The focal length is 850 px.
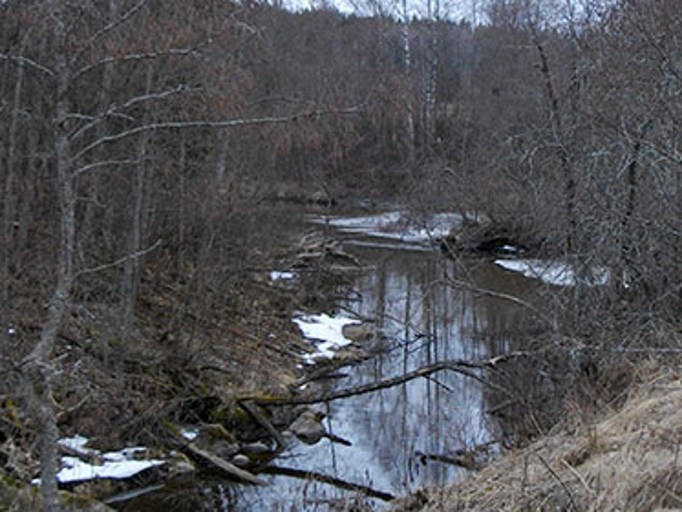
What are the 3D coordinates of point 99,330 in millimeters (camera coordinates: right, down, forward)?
(-3720, 1152, 13497)

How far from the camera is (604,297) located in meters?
11.3

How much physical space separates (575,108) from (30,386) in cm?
942

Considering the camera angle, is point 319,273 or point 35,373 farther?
point 319,273

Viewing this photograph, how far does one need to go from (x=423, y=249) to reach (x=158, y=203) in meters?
11.0

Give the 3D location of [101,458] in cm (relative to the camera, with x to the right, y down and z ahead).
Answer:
(-303, 258, 1108)

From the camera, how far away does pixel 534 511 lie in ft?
21.1

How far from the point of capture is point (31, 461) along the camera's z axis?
10185 millimetres

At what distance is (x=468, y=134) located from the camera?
28851 mm

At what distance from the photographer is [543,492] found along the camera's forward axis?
274 inches

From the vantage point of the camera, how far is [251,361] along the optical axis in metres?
15.0

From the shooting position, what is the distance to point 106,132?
14816 millimetres

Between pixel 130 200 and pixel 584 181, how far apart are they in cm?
866

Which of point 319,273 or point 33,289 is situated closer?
point 33,289

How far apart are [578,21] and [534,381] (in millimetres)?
6288

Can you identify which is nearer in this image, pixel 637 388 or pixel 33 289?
pixel 637 388

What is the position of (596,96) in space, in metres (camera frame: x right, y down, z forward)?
(3.62, -2.26, 11.73)

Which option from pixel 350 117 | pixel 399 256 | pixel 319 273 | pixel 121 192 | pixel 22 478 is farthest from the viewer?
pixel 399 256

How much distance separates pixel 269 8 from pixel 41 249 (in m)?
7.23

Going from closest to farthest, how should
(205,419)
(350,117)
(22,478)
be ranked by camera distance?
(350,117) → (22,478) → (205,419)

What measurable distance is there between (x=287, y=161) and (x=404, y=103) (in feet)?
47.7

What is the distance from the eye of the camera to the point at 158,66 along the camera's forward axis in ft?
35.0

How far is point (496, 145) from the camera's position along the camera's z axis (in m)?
20.4
